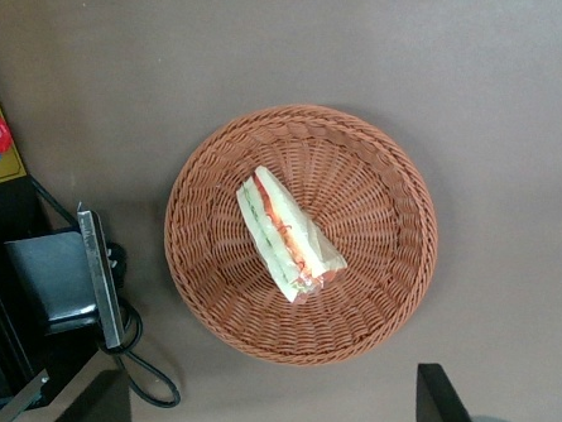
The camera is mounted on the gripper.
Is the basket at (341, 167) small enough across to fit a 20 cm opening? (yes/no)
No.
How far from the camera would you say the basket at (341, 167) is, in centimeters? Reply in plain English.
The range from the camera to the basket at (341, 167) is 54.5 cm.
